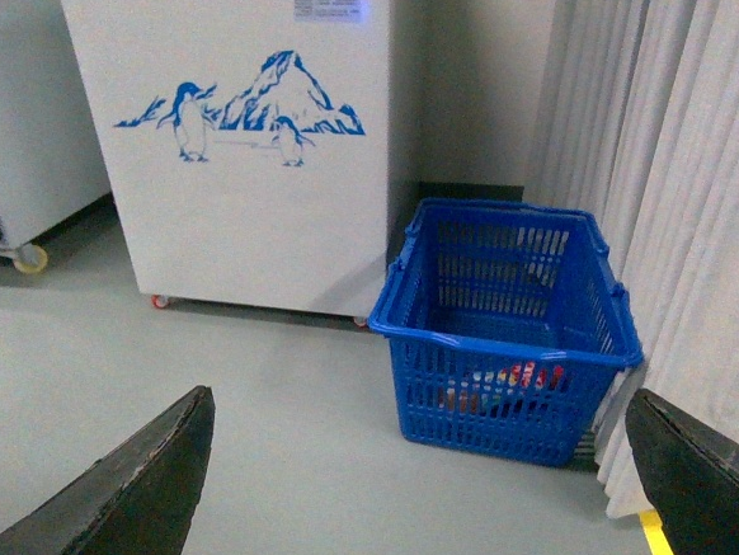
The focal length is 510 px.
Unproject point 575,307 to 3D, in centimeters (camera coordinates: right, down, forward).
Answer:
(35.7, 5.3, 86.7)

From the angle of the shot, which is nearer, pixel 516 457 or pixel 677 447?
pixel 677 447

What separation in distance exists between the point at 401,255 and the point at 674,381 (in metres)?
0.410

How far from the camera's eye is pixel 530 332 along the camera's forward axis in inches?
39.62

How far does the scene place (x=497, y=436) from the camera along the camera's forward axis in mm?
742

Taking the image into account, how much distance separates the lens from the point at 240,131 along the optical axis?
2.715 feet

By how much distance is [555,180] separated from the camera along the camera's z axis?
1.077 metres

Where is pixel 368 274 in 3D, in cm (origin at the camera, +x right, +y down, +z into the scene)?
(-0.1, -0.4, 92.8)

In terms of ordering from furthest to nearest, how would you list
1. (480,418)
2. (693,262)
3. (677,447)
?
(480,418) > (693,262) > (677,447)

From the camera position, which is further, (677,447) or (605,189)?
(605,189)

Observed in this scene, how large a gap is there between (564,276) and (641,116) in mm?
372

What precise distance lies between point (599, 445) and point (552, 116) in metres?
0.658

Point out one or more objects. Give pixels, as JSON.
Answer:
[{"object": "drink", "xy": [513, 375]}]

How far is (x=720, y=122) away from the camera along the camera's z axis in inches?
18.87

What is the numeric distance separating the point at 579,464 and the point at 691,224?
1.358 feet

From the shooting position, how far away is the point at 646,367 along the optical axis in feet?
1.959

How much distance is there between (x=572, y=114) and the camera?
97.8 cm

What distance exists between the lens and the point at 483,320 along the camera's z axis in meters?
1.041
